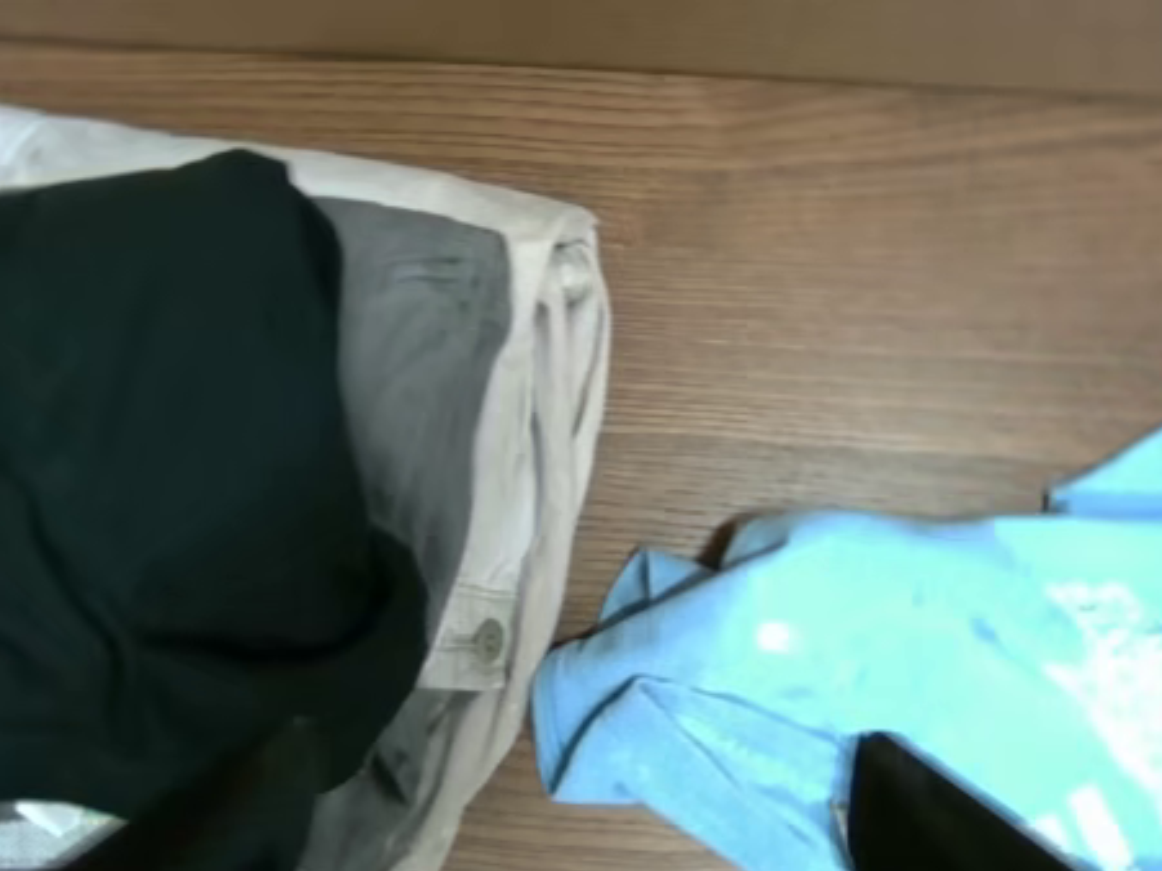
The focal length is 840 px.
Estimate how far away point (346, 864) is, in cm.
29.7
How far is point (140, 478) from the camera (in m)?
0.25
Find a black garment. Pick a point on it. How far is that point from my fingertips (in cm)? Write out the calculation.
Where the fingertips would meet: pixel (577, 762), depth ≈ 9.5 cm
Black garment: pixel (94, 583), depth ≈ 25.8 cm
Forward = object depth - fingertip depth = 25.8 - 9.5 = 16.3 cm
Right of the fingertips ≈ -15.2 cm
Down from the fingertips ≈ 0.3 cm
Distance = √(forward² + right² + down²) = √(16.3² + (-15.2)² + 0.3²) = 22.3 cm
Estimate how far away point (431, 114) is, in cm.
38.2
